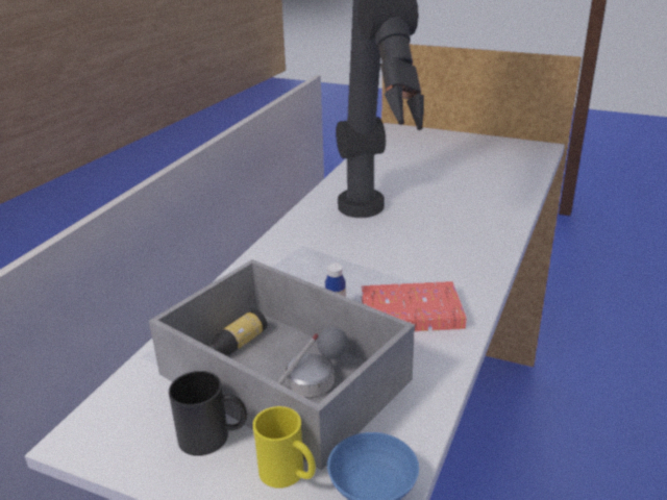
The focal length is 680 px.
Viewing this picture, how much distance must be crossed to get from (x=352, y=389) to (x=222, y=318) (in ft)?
1.254

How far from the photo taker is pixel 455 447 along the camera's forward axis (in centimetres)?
228.8

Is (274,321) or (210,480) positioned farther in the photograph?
(274,321)

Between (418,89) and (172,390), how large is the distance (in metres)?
0.779

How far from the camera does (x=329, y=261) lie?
1.586 m

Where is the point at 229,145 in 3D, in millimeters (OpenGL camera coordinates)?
(-297, 300, -1963)

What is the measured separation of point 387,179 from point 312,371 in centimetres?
91.7

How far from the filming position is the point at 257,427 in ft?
3.339

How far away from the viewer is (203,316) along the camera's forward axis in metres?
1.287

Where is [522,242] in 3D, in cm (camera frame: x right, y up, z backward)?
(45.4, 1.9, -164.5)

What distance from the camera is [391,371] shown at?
114.2 cm

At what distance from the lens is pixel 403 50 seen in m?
1.406

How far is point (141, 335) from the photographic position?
1.737 metres

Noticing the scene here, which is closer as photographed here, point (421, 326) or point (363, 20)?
point (421, 326)

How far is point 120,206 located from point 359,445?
84.3cm

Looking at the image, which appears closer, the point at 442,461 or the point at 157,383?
the point at 442,461

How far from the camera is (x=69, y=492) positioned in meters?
1.589
